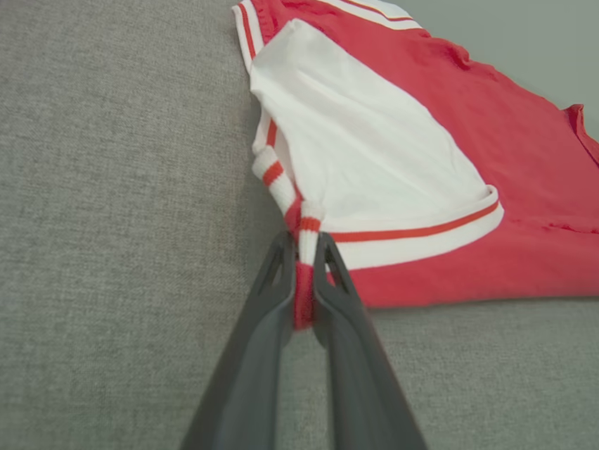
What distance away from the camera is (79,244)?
115mm

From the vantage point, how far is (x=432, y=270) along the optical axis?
0.167 m

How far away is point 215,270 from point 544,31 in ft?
2.985

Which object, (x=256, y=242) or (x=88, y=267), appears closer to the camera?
(x=88, y=267)

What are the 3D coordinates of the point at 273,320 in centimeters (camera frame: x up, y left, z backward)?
(-2.0, 0.5, -7.2)

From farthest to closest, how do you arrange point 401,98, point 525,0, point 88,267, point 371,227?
point 525,0 > point 401,98 > point 371,227 > point 88,267

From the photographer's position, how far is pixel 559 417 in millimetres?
173

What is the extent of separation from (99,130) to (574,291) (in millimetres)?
281

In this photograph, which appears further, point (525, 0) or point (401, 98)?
point (525, 0)

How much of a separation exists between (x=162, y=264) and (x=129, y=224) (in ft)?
0.064

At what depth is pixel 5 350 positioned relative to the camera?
0.095m

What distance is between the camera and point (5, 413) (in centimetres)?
9.0

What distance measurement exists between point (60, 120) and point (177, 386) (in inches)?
4.38

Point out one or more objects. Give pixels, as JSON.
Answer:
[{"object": "striped cuff", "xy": [304, 256]}]

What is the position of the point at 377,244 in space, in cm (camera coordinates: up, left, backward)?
(-0.9, -3.5, -15.3)

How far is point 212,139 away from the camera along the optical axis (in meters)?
0.157

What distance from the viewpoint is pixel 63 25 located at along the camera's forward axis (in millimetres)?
155

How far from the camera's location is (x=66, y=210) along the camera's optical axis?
118 millimetres
